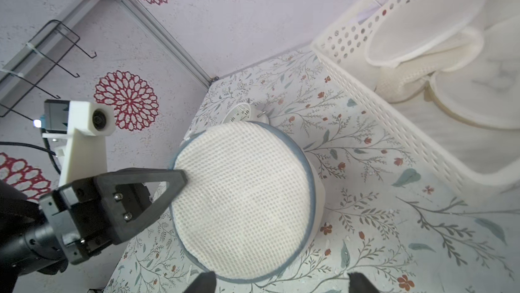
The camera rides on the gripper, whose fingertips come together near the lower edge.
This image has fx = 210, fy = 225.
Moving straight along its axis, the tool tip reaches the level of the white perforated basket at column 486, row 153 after 15.3 cm.
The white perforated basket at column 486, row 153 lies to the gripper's right.
